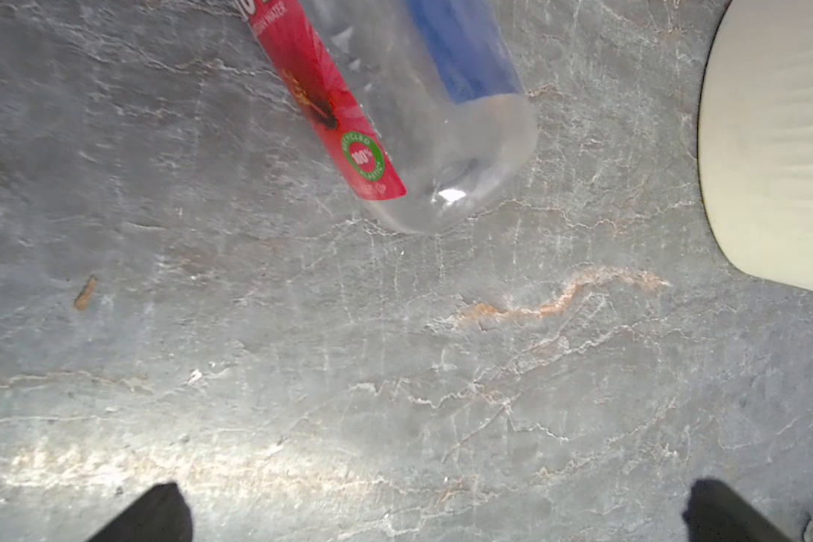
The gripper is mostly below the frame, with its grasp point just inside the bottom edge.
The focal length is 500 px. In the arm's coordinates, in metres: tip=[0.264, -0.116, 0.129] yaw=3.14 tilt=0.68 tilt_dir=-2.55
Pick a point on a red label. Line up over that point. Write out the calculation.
Red label: at (291, 42)
Spot straight below the gripper: (248, 343)
Gap right in the picture ≈ 0.003 m
Gap up in the picture ≈ 0.095 m
Picture right, in the arm's axes = (cos(yaw), sin(yaw)) = (cos(3.14), sin(3.14)) = (-1.000, 0.002)
Picture up, in the arm's axes = (-sin(yaw), cos(yaw)) = (-0.002, -1.000)
Move = gap right × picture right + gap up × picture up = 0.003 × (-1.000, 0.002) + 0.095 × (-0.002, -1.000) = (-0.003, -0.095) m
New position = tip + move = (0.264, -0.116) + (-0.003, -0.095) = (0.261, -0.211) m
Length of the move = √((-0.003)² + (-0.095)²) = 0.095 m
Lined up before the move (within 0.02 m)? 0.095 ≥ 0.02, so no
